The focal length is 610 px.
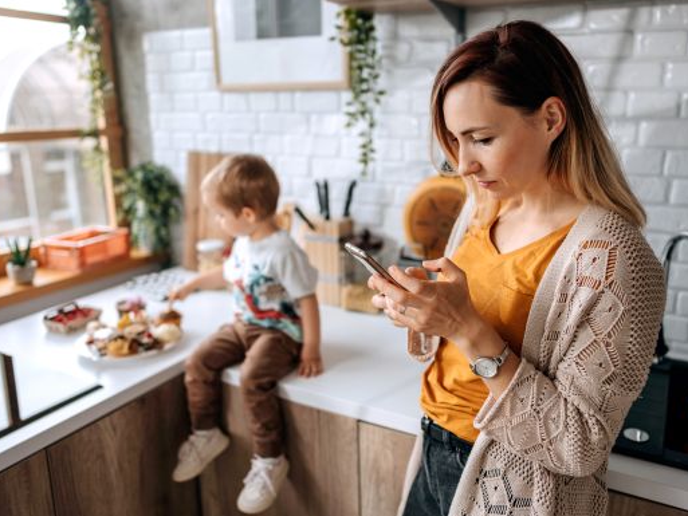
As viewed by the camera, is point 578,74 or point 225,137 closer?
point 578,74

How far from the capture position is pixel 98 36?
2.29m

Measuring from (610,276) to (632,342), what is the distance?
0.09 meters

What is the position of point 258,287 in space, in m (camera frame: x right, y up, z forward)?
(-0.22, -0.08, 1.58)

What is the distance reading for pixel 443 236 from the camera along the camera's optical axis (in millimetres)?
1828

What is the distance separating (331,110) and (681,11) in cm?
104

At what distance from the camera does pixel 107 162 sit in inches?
96.2

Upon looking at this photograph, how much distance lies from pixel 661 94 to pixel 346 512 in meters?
1.30

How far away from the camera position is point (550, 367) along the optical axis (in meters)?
0.87

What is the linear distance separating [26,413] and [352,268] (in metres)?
1.03

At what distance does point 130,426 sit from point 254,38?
4.30ft

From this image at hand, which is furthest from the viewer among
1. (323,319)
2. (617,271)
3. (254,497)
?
(323,319)

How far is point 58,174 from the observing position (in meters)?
5.97

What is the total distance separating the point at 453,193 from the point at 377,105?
1.28ft

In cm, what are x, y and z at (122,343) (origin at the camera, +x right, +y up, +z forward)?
(-57, -22, 161)

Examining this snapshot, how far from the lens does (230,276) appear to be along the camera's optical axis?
1.64m

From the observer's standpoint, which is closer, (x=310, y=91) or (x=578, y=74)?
(x=578, y=74)

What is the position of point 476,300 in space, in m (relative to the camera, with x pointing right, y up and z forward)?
(0.22, -0.07, 0.99)

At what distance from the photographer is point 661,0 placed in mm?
1443

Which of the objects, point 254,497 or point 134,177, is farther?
point 134,177

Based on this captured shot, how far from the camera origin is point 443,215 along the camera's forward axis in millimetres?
1818

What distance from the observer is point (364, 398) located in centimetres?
139

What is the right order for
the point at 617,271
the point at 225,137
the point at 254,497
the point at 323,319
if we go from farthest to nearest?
the point at 225,137 > the point at 323,319 > the point at 254,497 > the point at 617,271
